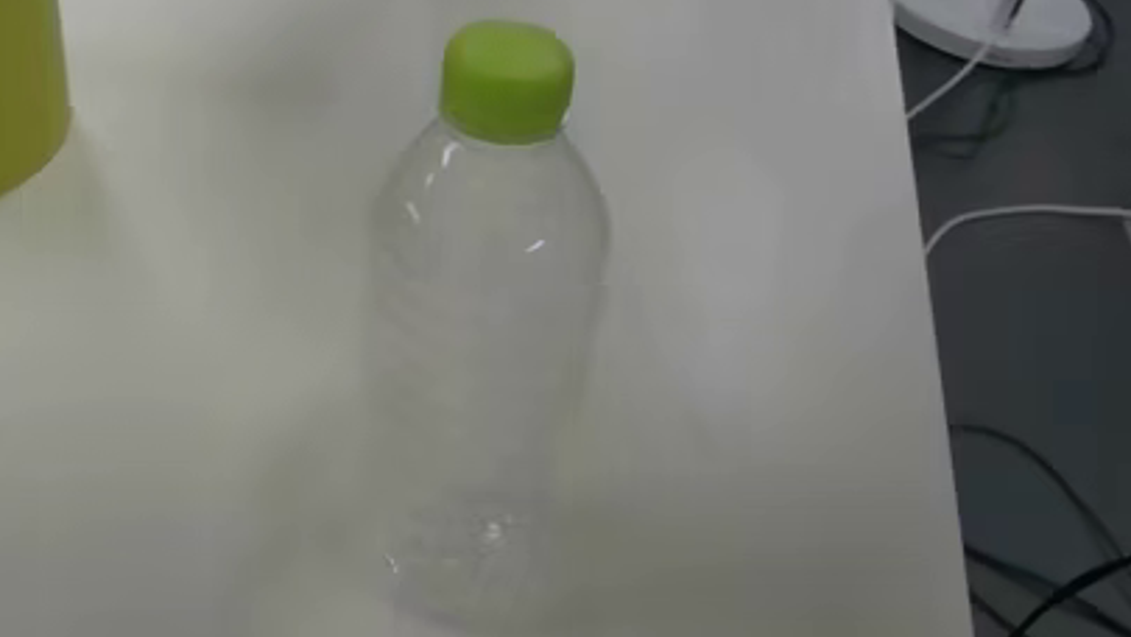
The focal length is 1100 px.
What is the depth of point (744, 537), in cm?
43.0
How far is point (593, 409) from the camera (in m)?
0.466
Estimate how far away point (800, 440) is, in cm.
46.8
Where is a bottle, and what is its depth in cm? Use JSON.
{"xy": [487, 356], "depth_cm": 28.9}
